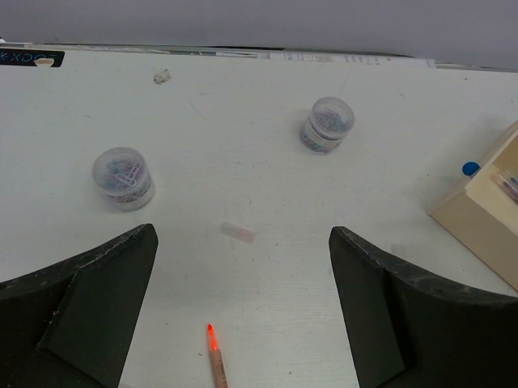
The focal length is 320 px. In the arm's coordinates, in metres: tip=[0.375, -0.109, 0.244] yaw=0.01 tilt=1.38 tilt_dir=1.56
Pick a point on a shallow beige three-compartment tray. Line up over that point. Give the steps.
Shallow beige three-compartment tray: at (477, 212)
Going straight down, the gripper lands at: (224, 310)
Gap right in the picture: about 0.279 m
Gap up in the picture: about 0.100 m
Picture right, in the arm's axes = (cos(yaw), sin(yaw)) = (cos(0.01), sin(0.01)) = (1.000, 0.010)
Picture up, in the arm's axes = (-sin(yaw), cos(yaw)) = (-0.010, 1.000)
Move = gap right * picture right + gap up * picture up = 0.279 * (1.000, 0.010) + 0.100 * (-0.010, 1.000) = (0.278, 0.103) m
Target = tip + move = (0.375, -0.109) + (0.278, 0.103) = (0.653, -0.006) m
Distance to move = sqrt(0.278^2 + 0.103^2) = 0.296 m
Lined up already (within 0.02 m)? 0.296 >= 0.02, so no
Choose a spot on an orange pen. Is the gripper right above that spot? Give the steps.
Orange pen: at (216, 360)
Going straight down, the gripper lands at: (224, 310)
Gap right in the picture: about -0.005 m
Gap up in the picture: about -0.050 m
Picture right, in the arm's axes = (cos(yaw), sin(yaw)) = (cos(0.01), sin(0.01)) = (1.000, 0.010)
Picture up, in the arm's axes = (-sin(yaw), cos(yaw)) = (-0.010, 1.000)
Move = gap right * picture right + gap up * picture up = -0.005 * (1.000, 0.010) + (-0.050) * (-0.010, 1.000) = (-0.005, -0.050) m
Target = tip + move = (0.375, -0.109) + (-0.005, -0.050) = (0.370, -0.159) m
Distance to move = sqrt((-0.005)^2 + (-0.050)^2) = 0.050 m
Lined up (within 0.02 m)? 0.050 >= 0.02, so no
